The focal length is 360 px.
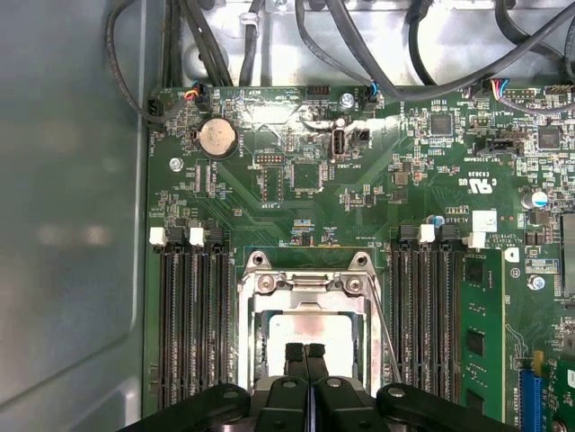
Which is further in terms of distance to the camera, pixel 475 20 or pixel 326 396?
pixel 475 20

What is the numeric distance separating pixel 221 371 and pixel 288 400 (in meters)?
0.099

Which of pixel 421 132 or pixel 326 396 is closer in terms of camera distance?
pixel 326 396

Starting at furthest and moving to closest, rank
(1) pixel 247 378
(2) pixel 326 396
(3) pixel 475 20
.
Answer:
(3) pixel 475 20, (1) pixel 247 378, (2) pixel 326 396

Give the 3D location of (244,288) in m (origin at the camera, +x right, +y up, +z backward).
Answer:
(-0.022, -0.036, -0.190)

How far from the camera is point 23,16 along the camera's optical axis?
0.367ft

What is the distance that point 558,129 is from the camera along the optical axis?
0.191 m

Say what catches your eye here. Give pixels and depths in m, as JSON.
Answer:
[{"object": "cpu cover", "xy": [261, 328], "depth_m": 0.188}]

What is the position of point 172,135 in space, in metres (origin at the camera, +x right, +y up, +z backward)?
(-0.063, 0.047, -0.199)

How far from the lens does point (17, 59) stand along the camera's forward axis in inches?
4.30

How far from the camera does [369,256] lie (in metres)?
0.192

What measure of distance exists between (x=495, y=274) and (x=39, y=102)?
0.193 metres

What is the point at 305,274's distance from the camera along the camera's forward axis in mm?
187

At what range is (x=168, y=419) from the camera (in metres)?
0.091

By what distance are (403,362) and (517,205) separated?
0.341 ft

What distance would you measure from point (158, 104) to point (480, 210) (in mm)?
183

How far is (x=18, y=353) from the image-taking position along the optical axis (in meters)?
0.111

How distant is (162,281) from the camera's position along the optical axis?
0.626ft
